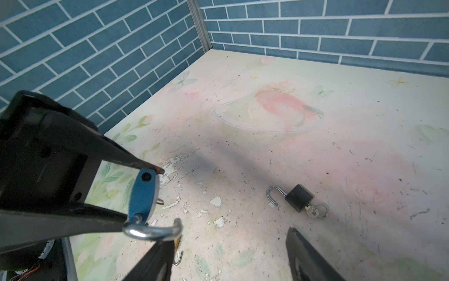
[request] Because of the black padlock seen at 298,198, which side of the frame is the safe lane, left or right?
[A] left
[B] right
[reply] [A] left
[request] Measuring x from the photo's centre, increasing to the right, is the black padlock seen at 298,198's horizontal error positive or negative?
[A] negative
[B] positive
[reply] [B] positive
